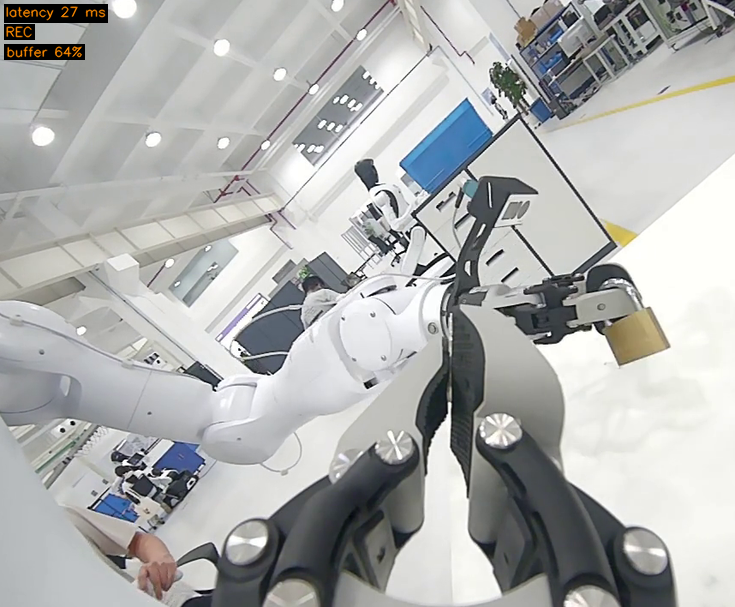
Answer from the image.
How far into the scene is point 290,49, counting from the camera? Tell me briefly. Maybe 5.90 m.
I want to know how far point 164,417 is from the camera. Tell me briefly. That's 0.53 m.
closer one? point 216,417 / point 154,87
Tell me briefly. Looks like point 216,417.
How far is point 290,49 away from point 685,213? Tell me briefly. That's roughly 6.55 m.
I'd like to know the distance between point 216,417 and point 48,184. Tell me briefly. ~5.31 m
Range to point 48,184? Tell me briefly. 4.59 m or so.
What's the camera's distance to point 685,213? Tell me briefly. Around 0.49 m.
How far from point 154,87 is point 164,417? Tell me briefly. I'd say 5.27 m.
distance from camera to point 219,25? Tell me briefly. Point 219,25 sits about 4.67 m away.
